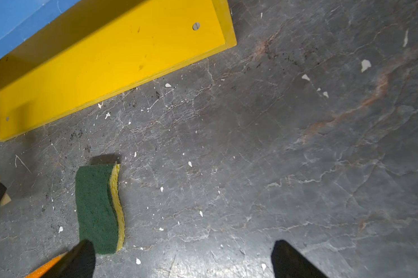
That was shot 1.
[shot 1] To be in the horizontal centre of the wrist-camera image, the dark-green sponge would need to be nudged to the right.
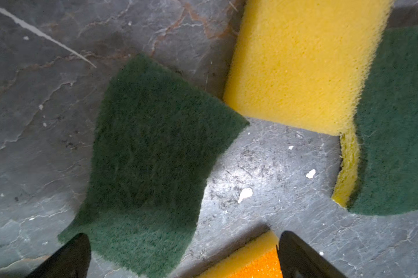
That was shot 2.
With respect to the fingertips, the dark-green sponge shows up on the right side of the frame.
